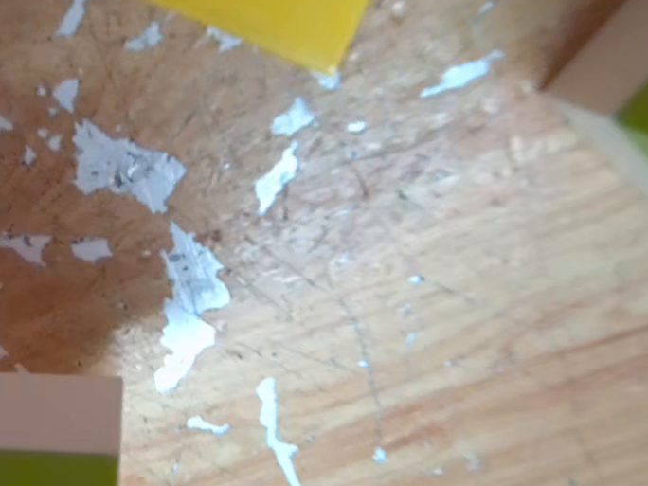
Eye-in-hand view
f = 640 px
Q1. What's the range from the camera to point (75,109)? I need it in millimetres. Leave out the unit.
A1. 116

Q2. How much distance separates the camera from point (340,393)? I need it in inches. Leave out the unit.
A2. 6

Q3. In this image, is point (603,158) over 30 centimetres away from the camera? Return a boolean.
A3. false

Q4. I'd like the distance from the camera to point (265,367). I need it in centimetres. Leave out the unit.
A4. 15

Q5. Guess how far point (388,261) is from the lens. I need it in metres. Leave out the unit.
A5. 0.15

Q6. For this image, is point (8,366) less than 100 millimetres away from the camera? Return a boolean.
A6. false

